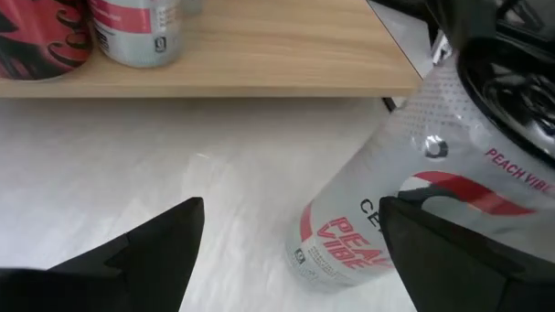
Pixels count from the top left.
Still short of the can at [29, 30] after the jaws advance 5cm straight ahead? (yes/no)
Answer:
yes
How far do you have to raise or lower the gripper, in its own frame, to point straight at the can at [29, 30]?
Answer:
up by 6.5cm
Looking at the image, is the white canned beverage at [137, 16] situated on the gripper's left or right?
Answer:
left
Project the fingertip-to-white canned beverage at [137, 16] vector onto the approach axis: how long is it?
Answer:
9.2cm
Is the can at [29, 30] positioned to the left or right of the gripper in this frame?
Answer:
left
